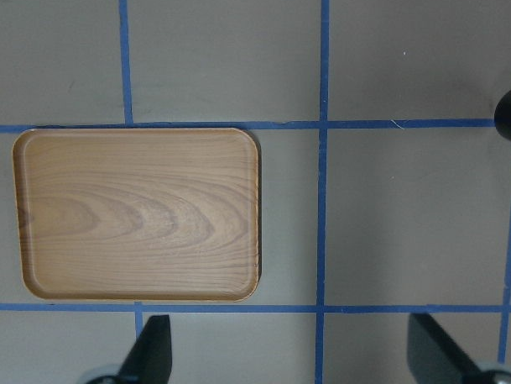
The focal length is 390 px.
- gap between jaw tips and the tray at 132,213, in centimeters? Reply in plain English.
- The Euclidean distance from the gripper fingertips to the tray at 132,213 is 38.5 cm.
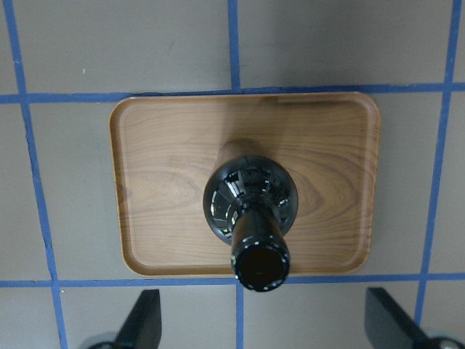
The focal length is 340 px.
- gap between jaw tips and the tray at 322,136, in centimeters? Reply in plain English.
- The Euclidean distance from the gripper fingertips to the tray at 322,136 is 29.6 cm.
